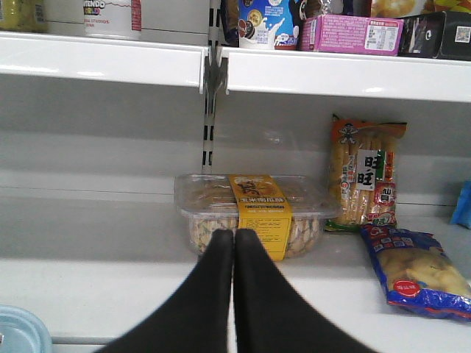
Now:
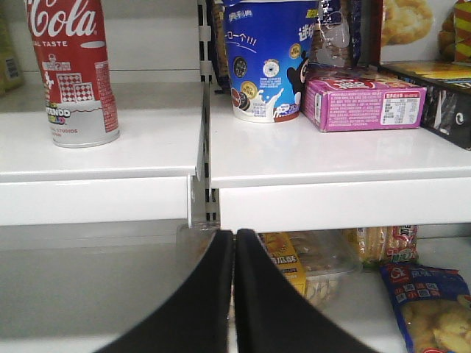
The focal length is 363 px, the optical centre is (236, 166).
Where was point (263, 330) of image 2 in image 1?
on the gripper
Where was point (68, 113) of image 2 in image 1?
[103, 5]
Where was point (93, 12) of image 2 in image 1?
out of view
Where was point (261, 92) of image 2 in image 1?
[265, 19]
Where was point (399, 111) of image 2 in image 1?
[381, 38]
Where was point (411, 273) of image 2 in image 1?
[388, 231]
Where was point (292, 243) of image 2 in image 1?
[281, 190]
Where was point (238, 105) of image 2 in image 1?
[244, 34]
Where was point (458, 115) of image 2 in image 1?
[428, 32]
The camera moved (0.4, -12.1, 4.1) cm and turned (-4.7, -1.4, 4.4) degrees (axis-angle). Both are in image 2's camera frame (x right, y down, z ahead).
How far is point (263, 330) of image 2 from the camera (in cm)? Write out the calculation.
Match in image 1: it moves with the camera, so can't triangulate
Depth by eye ≈ 6.5 cm
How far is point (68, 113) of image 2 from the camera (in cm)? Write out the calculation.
Match in image 1: (103, 5)
Lens distortion: small
With the camera's turn undone = (103, 5) rotated by (4.7, 1.4, -4.4) degrees = (94, -19)
Disparity in y = -19 − 113 = -132 px
Pixels from centre = -19 − 166 = -185 px
Depth = (focal length × move down − pixels from centre × move ahead) / disparity = (363 × (-12.1) − (-185) × 4.1) / (-132) = (-4392.3 − (-758.5)) / (-132) = -3633.8 / (-132) = 27.5 cm
